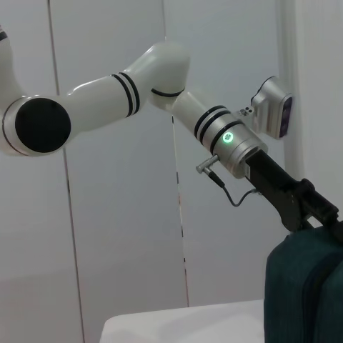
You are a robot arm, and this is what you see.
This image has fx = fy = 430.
<question>Can you tell how far the point at 195,254 is from the camera? (in metres)</question>
<answer>Around 1.63 metres.</answer>
<question>Work out how far the point at 217,86 is from the camera's viewpoint. (in metres)</question>
<answer>It's about 1.50 metres away.</answer>
<question>What's the depth of the point at 105,310 in this frame? (in metres)</question>
<answer>It's about 1.64 metres away.</answer>
<question>Could you estimate how far the point at 51,85 is from the camera? (in metres)</question>
<answer>1.56 metres, roughly.</answer>
<question>what is distance between the point at 217,86 and the point at 259,266
(in metres)</question>
<answer>Roughly 0.69 metres in a straight line.</answer>
<question>How distant is the point at 105,310 from the point at 48,167? (in metres)</question>
<answer>approx 0.57 metres</answer>
